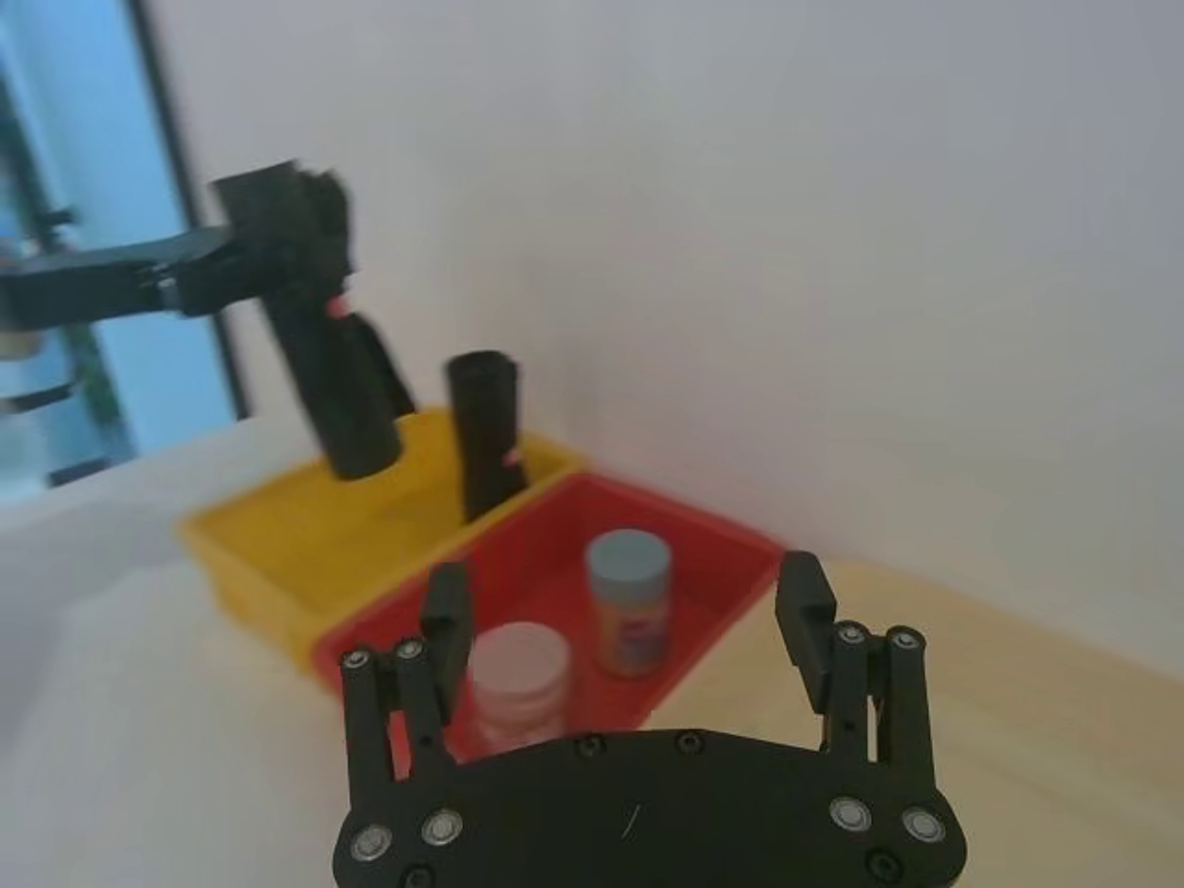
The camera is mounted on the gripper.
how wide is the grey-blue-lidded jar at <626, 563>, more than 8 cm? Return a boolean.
false

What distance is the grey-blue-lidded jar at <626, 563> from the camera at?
about 42.0 cm

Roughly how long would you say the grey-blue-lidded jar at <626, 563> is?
about 8.9 cm

